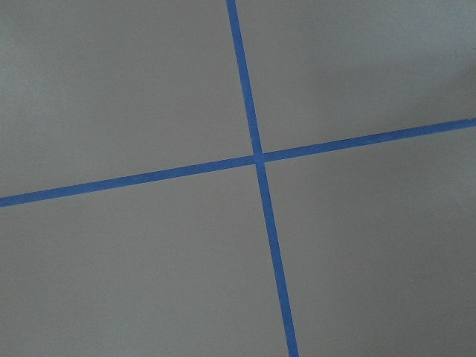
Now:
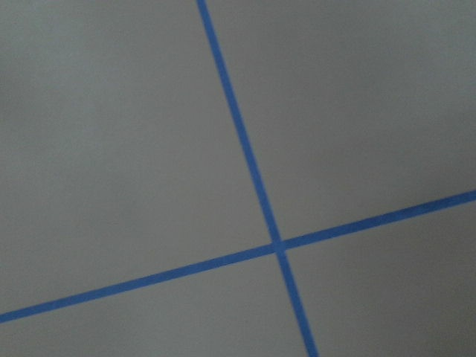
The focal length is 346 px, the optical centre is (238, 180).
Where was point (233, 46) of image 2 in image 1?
out of view
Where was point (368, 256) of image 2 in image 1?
[337, 173]
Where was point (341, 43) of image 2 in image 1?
out of view
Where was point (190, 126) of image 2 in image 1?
[184, 35]
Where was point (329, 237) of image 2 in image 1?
[306, 154]
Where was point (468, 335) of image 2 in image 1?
[412, 246]
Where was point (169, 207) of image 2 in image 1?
[155, 111]
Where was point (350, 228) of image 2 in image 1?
[325, 147]
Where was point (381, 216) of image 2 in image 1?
[352, 139]
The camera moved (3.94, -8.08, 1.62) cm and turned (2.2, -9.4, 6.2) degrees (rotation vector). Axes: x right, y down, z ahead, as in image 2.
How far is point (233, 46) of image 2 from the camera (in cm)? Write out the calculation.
Same point in image 1: out of view, so can't triangulate
Estimated depth ≈ 37.2 cm
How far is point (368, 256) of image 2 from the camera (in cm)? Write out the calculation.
Same point in image 1: (337, 173)
Lens distortion: small
With the camera's turn undone = (337, 173) rotated by (-2.2, 9.4, -6.2) degrees = (401, 172)
Disparity in y = 172 - 256 = -84 px
Pixels from centre = 172 - 180 = -8 px
Depth = (focal length · move down - pixels from centre · move ahead) / disparity = (346 · (-8.08) - (-8) · 1.62) / (-84) = (-2795.68 - (-12.96)) / (-84) = -2782.72 / (-84) = 33.1 cm
